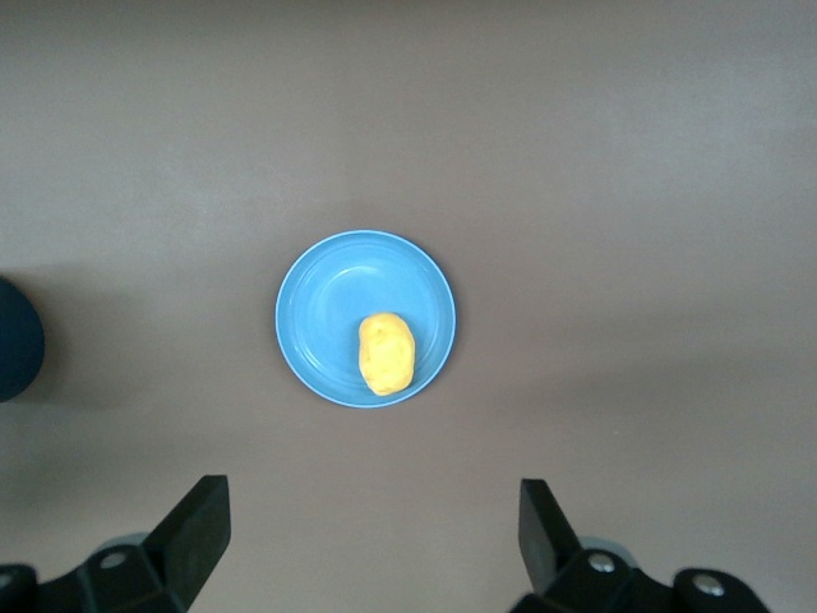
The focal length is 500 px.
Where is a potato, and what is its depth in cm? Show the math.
Position in the image: (384, 353)
Opposite edges: (387, 312), (387, 395)
Apparent size = 395 - 312 = 83 px
Physical size ≈ 9.0 cm
Distance from the camera = focal length * physical size / apparent size = 500 * 9.0 / 83 = 54.2 cm
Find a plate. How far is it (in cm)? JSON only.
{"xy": [319, 319], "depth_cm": 56.3}
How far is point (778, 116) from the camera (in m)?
0.54
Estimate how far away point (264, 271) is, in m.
0.56
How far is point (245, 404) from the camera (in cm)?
58.5
